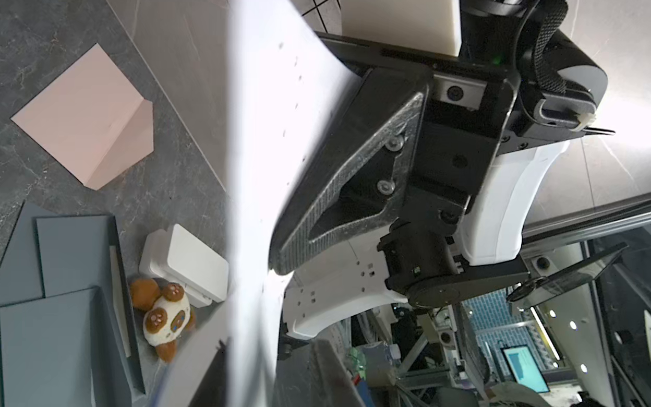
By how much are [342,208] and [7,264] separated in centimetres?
37.9

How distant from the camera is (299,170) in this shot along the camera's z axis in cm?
10.9

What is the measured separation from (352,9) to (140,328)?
475 mm

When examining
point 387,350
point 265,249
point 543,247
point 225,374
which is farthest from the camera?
point 387,350

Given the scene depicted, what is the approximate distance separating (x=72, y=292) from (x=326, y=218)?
39.1 centimetres

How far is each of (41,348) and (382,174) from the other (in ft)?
1.290

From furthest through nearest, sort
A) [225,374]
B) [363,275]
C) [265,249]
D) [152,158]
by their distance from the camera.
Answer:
1. [152,158]
2. [363,275]
3. [265,249]
4. [225,374]

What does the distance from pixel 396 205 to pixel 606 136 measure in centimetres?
76.9

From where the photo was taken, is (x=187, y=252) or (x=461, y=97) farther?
(x=187, y=252)

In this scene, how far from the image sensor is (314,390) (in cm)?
8.8

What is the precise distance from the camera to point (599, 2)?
615mm

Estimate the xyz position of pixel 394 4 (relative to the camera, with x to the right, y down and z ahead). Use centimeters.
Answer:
(2.5, -6.9, 12.9)

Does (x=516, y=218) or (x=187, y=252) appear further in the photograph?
(x=187, y=252)

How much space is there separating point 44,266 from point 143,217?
16.9cm

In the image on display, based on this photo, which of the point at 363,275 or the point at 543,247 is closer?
the point at 363,275

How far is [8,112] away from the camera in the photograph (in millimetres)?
352

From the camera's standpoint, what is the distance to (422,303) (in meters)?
0.430

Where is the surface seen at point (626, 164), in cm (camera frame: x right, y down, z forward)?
(57.1, -7.6, 76.6)

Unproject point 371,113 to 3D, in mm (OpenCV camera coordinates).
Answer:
(15, -29, 120)

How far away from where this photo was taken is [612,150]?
752 mm

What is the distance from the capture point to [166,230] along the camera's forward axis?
55.0 centimetres

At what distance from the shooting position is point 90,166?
43.9cm

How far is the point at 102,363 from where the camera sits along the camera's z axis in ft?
1.282
